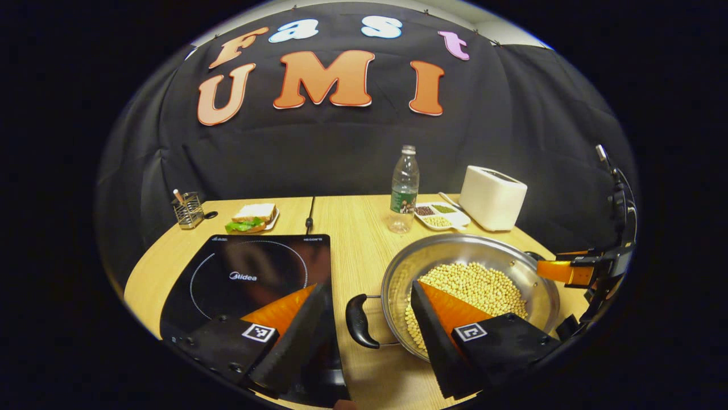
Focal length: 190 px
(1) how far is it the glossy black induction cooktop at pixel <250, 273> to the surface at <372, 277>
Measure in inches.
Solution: 7.4 inches.
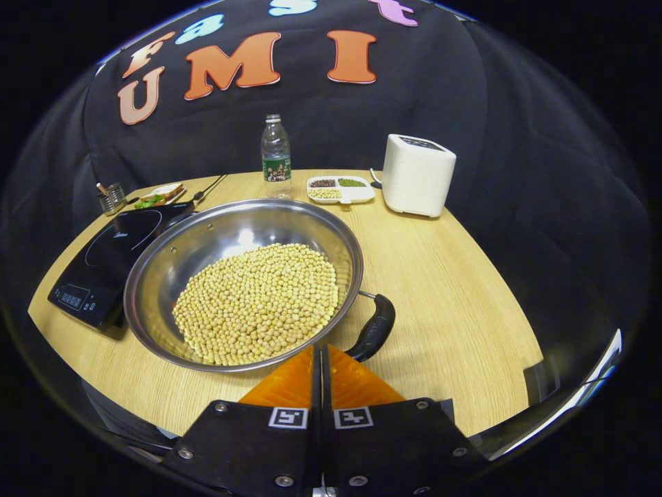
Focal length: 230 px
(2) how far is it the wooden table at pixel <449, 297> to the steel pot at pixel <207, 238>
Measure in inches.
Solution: 14.1 inches.
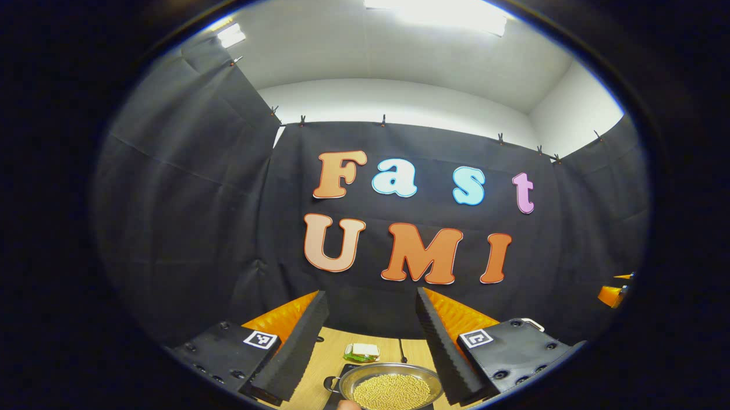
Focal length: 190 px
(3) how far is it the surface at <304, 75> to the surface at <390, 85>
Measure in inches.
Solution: 46.2 inches.
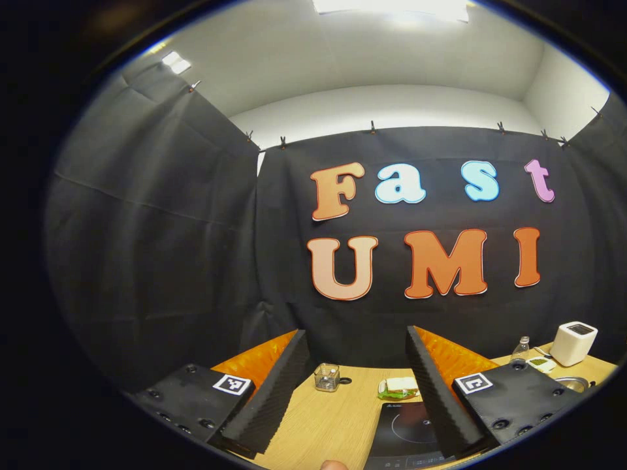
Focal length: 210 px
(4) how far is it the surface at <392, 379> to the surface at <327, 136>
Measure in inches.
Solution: 53.7 inches.
